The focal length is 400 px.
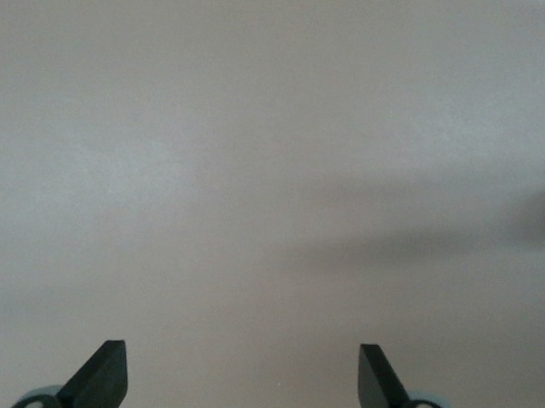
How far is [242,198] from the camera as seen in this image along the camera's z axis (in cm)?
52.7

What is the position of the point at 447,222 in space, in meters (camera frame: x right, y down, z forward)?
(0.240, 0.025, 0.541)

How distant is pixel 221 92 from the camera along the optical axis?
1.698ft

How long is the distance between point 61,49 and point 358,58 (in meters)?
0.383

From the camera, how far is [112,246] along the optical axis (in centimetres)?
52.4

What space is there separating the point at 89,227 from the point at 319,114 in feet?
1.117

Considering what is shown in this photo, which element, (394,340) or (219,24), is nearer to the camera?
(219,24)

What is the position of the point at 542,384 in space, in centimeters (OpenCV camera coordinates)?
(39.0, 26.1, 56.2)

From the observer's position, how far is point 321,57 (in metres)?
0.521

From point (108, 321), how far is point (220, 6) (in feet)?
1.451

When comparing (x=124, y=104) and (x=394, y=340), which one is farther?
(x=394, y=340)

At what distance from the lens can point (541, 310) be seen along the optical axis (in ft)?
1.822

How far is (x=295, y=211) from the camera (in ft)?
1.742

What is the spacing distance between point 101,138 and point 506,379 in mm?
656

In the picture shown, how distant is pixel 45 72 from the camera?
1.661 ft

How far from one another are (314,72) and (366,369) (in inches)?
17.62

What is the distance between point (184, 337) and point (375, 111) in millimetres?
400

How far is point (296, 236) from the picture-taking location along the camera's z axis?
53.3 centimetres

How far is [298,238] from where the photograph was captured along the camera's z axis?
1.749 feet

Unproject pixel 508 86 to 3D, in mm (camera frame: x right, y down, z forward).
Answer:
(317, -157, 534)
